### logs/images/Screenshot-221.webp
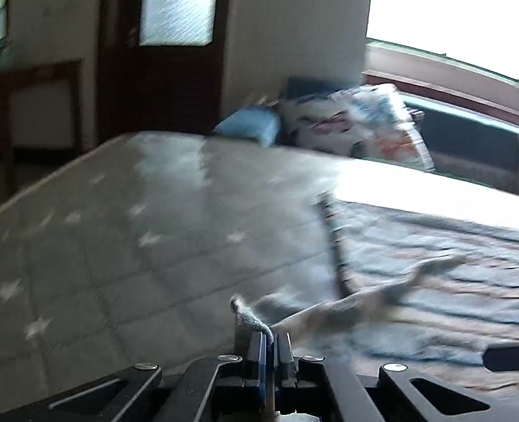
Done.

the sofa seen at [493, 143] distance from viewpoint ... 1.8 metres
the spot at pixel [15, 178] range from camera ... 2.2 metres
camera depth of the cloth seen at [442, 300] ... 0.3 metres
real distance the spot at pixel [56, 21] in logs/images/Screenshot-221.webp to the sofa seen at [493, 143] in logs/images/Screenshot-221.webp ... 2.9 metres
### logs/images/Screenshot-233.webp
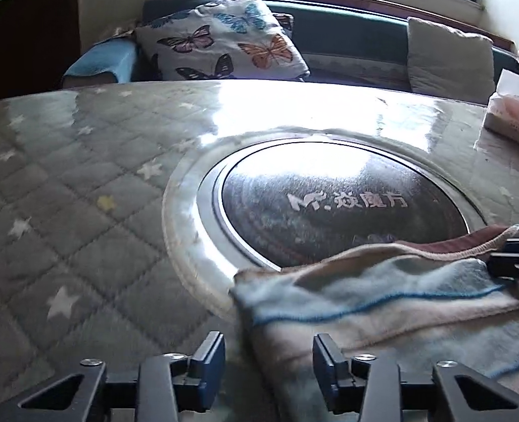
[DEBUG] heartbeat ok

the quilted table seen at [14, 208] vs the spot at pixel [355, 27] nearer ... the quilted table seen at [14, 208]
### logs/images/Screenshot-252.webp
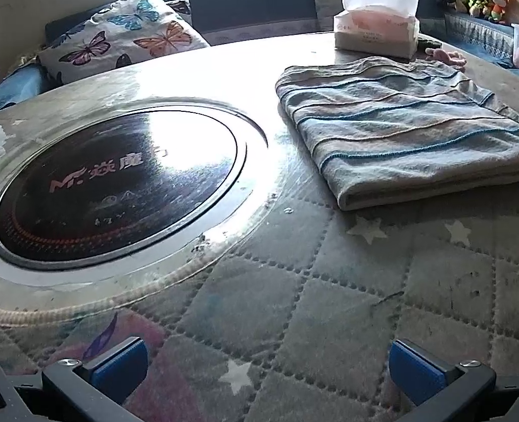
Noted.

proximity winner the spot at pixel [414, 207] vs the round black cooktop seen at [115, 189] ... the spot at pixel [414, 207]
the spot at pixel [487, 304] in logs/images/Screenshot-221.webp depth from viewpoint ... 0.3 metres
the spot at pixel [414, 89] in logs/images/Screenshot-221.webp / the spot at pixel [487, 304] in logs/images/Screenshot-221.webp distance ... 2.2 metres
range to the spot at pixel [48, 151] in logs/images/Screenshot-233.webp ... 0.4 metres
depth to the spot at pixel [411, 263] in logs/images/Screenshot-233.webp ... 0.2 metres
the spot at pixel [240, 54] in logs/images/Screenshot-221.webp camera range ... 2.0 metres
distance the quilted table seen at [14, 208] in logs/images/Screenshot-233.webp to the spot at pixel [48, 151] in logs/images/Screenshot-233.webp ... 0.1 metres
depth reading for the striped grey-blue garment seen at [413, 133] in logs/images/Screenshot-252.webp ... 0.3 metres
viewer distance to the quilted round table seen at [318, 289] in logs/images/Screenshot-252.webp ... 0.2 metres
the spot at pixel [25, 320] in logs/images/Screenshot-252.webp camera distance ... 0.2 metres
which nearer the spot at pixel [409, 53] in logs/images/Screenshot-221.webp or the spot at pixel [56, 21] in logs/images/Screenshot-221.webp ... the spot at pixel [56, 21] in logs/images/Screenshot-221.webp
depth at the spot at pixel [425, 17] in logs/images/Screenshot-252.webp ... 2.0 metres
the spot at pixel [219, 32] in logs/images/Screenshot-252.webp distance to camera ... 1.8 metres
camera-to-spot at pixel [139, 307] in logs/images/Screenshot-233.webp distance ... 0.2 metres
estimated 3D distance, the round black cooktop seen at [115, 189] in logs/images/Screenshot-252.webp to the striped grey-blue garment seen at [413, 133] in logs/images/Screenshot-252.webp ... 0.2 metres
